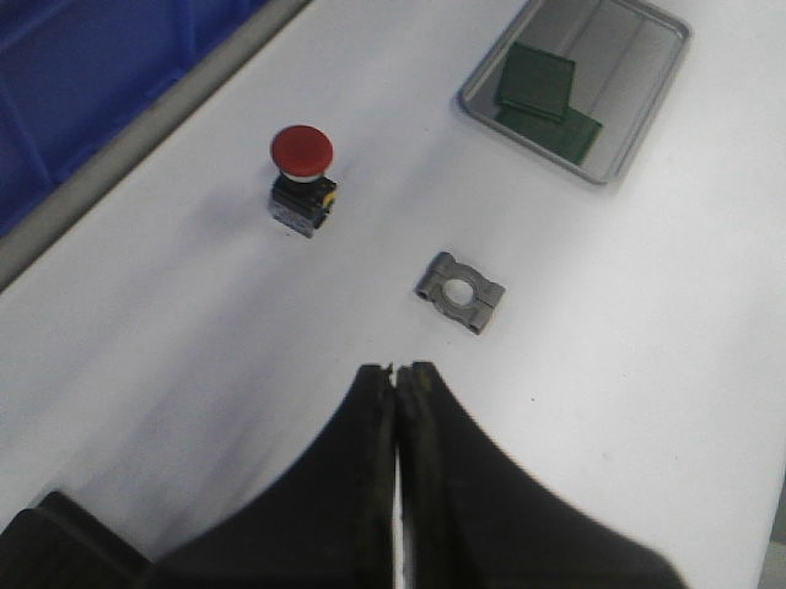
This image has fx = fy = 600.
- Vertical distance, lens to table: 14.3 in
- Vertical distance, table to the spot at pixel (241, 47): 0.6 in
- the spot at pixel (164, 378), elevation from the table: 0.0 in
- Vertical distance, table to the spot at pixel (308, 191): 1.5 in
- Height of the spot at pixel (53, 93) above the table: 3.5 in
